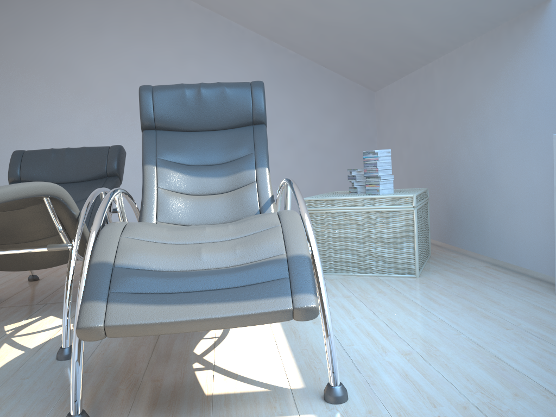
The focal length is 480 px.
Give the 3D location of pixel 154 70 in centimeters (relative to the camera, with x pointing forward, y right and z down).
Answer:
(505, -129, -144)

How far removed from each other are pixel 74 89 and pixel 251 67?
6.08 feet

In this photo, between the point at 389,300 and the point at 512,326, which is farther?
the point at 389,300

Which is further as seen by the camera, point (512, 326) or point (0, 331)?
point (0, 331)

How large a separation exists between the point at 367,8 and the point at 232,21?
2044 millimetres

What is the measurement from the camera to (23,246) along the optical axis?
237 centimetres

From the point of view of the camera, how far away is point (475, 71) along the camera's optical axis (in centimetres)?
325

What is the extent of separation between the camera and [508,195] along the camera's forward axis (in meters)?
2.97

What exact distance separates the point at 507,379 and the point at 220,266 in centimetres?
98

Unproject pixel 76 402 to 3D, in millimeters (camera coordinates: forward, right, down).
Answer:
(1381, -577, 557)

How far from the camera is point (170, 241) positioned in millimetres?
1610

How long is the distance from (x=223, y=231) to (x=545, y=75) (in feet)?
6.56

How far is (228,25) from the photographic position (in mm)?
5102

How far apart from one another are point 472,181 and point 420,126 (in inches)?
38.0

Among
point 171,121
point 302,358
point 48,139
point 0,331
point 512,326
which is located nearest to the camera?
point 302,358

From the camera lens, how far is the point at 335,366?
1472 millimetres

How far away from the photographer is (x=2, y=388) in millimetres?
1687

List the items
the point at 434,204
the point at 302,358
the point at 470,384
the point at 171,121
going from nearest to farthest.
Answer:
the point at 470,384 → the point at 302,358 → the point at 171,121 → the point at 434,204

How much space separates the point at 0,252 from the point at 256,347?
120cm

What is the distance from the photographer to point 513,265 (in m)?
2.97

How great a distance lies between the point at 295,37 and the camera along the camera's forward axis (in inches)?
187

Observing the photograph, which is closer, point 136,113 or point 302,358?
point 302,358

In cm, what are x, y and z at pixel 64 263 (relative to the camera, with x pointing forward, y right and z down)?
(256, -114, 29)
